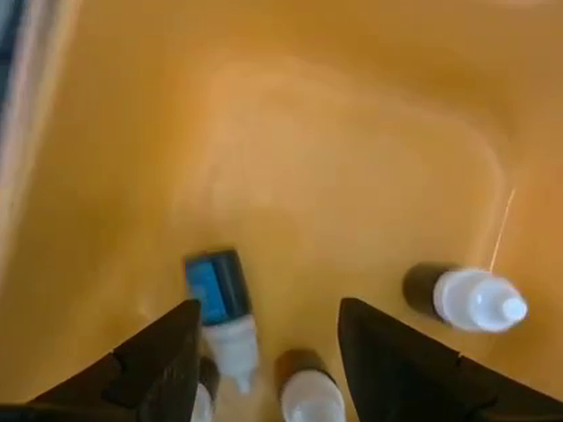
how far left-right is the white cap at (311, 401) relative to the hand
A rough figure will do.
Right: 1 cm
